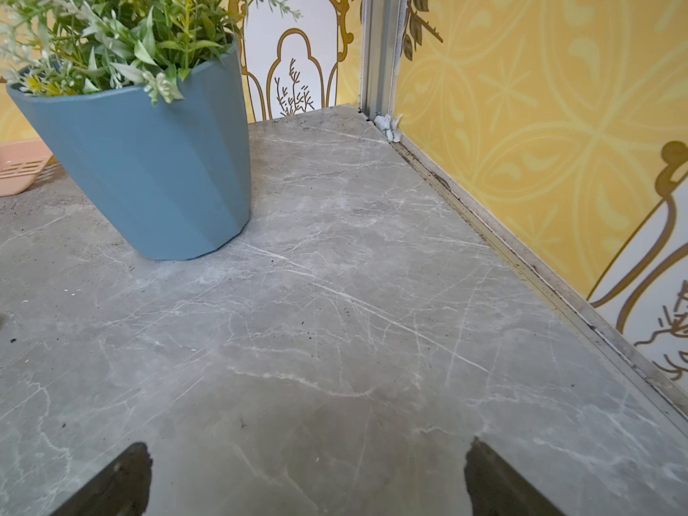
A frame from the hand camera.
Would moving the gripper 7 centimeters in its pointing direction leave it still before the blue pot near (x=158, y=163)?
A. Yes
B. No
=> A. Yes
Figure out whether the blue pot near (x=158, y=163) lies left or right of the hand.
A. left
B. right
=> A. left
